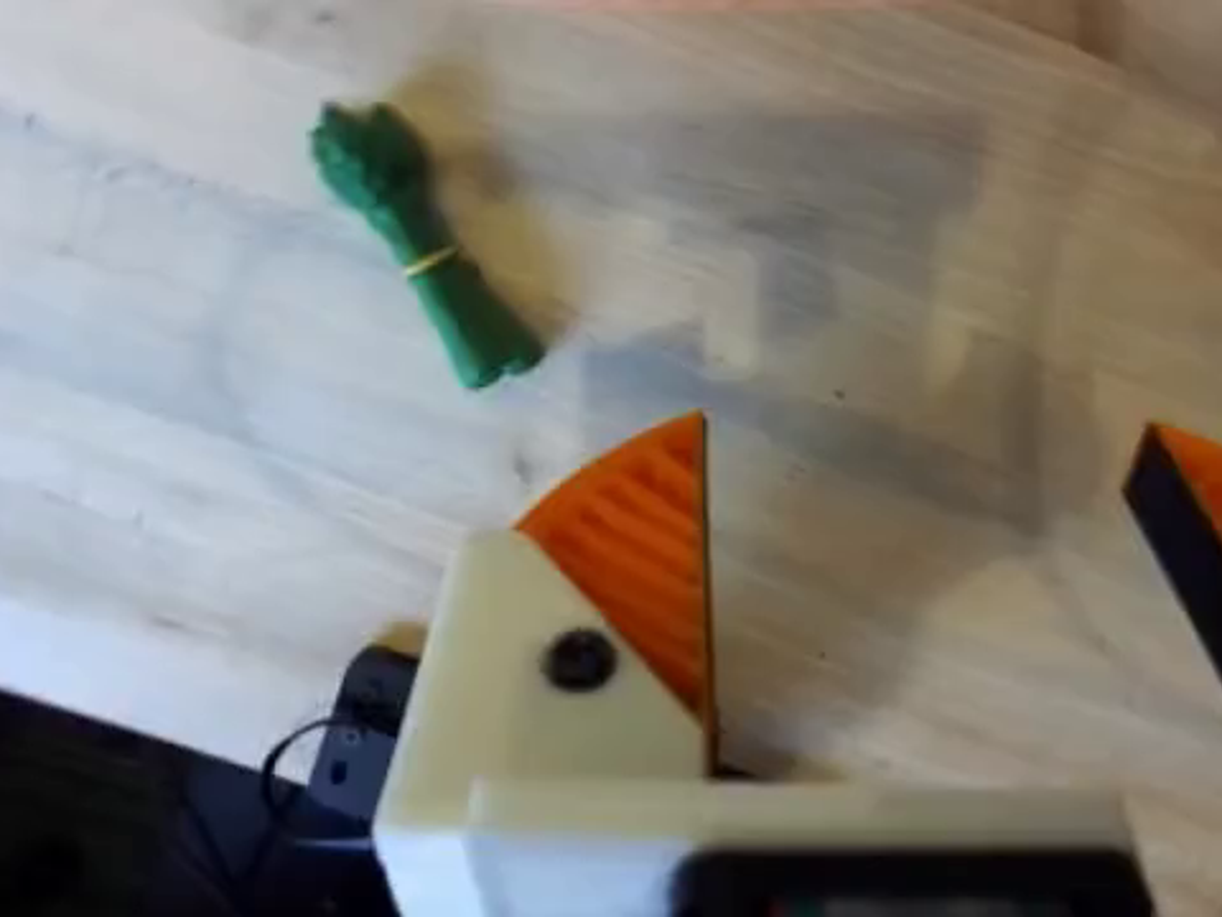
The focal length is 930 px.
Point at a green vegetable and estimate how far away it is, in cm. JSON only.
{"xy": [423, 243], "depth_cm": 31.5}
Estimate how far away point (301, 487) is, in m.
0.340
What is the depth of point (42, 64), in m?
0.314
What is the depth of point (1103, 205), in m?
0.326
